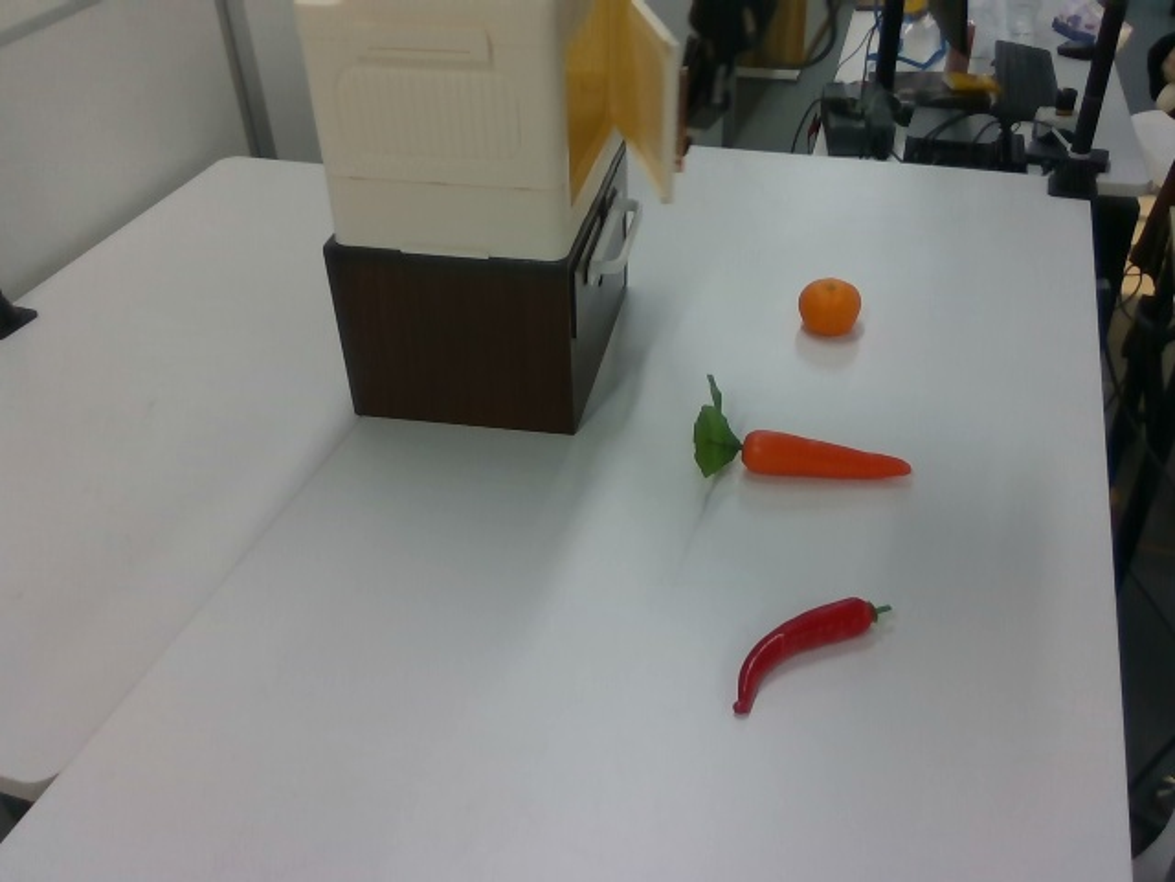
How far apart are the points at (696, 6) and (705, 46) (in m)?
0.05
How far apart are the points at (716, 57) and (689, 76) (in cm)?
6.0
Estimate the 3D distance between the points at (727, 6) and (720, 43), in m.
0.03
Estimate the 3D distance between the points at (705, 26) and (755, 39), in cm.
4.8
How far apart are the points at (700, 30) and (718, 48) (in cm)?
2.4
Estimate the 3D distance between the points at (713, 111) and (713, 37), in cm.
6.6
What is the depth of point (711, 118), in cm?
107.6
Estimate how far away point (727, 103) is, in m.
1.05
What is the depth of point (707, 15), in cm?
102.4
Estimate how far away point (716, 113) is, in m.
1.06
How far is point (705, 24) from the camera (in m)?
1.03
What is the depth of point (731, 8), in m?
1.01
